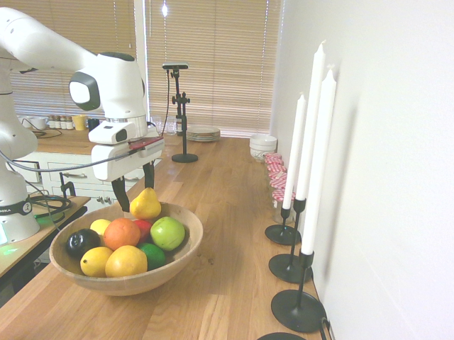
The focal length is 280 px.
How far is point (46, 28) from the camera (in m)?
0.693
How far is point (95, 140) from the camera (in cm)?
56.8
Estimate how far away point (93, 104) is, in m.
0.596
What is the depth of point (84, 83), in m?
0.582
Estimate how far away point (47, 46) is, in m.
0.679
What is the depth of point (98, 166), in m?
0.571
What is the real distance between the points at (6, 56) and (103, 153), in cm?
48.6
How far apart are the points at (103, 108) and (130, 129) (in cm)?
7.9
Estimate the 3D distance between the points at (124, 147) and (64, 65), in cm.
31.9
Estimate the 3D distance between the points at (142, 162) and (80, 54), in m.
0.338
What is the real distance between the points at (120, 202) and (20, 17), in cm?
51.3
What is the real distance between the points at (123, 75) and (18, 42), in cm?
32.7
